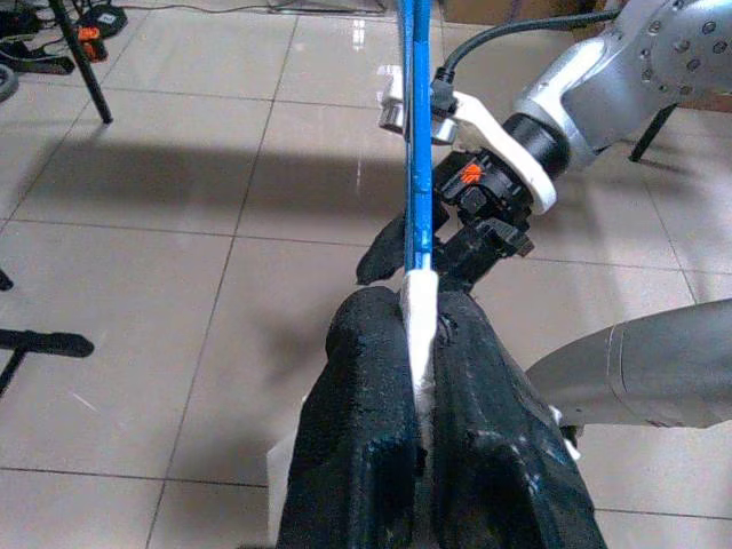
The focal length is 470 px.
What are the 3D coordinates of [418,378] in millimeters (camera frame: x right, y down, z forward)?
(8, 16, 75)

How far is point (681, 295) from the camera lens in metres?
1.121

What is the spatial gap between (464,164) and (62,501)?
3.026 feet

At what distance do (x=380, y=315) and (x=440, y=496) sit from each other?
0.029 meters

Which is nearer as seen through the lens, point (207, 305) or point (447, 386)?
point (447, 386)

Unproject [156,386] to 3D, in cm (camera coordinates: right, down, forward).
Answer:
(-42.8, 21.6, 92.0)

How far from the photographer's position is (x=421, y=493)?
70mm

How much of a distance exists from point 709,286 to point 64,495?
1.459 meters

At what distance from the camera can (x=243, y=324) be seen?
100.3cm

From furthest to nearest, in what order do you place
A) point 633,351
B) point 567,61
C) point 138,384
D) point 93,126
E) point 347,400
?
point 93,126, point 138,384, point 633,351, point 567,61, point 347,400

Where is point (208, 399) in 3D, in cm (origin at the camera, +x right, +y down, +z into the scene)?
(-32.0, 24.1, 91.3)

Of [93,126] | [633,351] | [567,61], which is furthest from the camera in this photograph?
[93,126]

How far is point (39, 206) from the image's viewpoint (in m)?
1.146

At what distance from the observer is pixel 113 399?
901 millimetres

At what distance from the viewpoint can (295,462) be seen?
0.062 meters

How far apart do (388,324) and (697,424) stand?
1.493 feet

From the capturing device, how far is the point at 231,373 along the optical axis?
3.093 ft

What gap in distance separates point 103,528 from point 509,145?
90.3cm

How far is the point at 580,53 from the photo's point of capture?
252 mm

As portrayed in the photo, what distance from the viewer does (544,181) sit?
0.254m

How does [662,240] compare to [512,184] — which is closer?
[512,184]

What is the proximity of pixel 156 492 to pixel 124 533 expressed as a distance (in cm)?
7.4

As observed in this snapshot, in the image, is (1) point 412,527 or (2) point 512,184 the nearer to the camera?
(1) point 412,527
